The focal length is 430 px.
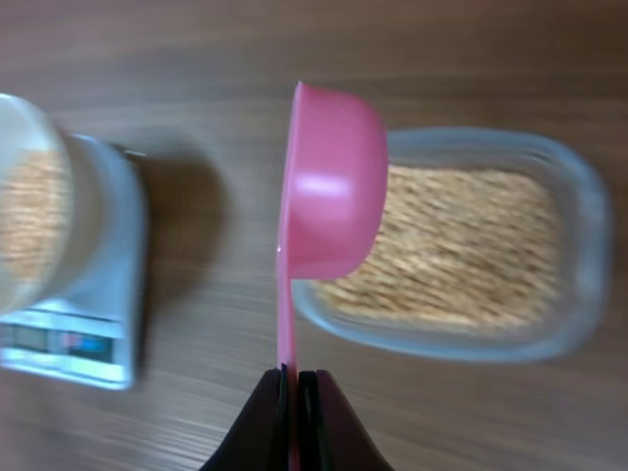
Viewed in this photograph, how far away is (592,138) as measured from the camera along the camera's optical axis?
0.27 m

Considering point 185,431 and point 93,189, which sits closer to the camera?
point 93,189

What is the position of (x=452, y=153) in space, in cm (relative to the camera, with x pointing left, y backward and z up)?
(-7.7, -24.0, 4.6)

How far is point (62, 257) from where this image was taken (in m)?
0.28

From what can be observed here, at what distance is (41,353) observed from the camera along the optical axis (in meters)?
0.38

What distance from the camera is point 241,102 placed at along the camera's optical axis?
1.144ft

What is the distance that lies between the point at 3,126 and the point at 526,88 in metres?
0.39

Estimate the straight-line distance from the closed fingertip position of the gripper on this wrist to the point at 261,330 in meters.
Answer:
0.24

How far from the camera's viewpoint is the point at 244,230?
34.1cm

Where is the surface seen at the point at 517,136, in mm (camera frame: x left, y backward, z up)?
(-102, -217, 50)

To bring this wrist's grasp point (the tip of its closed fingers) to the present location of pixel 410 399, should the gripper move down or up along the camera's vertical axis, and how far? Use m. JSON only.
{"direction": "down", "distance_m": 0.079}

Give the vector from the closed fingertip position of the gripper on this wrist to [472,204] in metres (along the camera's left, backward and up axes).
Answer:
(-0.100, -0.166, 0.053)

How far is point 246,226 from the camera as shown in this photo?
34.1cm

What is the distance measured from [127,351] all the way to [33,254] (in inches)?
4.38

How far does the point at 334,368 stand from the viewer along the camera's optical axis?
0.31m

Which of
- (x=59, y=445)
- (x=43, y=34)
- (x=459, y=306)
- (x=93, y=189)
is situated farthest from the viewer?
(x=43, y=34)

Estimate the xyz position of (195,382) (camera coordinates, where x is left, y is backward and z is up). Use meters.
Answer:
(0.098, -0.346, -0.122)

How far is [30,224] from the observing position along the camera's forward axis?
33.8 centimetres

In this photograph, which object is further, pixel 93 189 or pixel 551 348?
pixel 93 189

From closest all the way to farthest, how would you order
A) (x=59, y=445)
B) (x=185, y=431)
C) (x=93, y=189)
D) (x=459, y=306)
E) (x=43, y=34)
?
(x=459, y=306), (x=93, y=189), (x=185, y=431), (x=59, y=445), (x=43, y=34)

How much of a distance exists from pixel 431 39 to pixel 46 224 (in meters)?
0.33

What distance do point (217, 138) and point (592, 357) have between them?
0.31 meters

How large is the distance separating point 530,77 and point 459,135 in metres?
0.10

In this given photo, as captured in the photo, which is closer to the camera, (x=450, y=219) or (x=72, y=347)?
(x=450, y=219)

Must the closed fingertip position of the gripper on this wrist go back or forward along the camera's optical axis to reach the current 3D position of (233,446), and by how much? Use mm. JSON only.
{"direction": "back", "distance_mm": 34}

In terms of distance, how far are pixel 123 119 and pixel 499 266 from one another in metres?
0.34

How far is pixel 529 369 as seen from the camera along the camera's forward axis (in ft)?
0.90
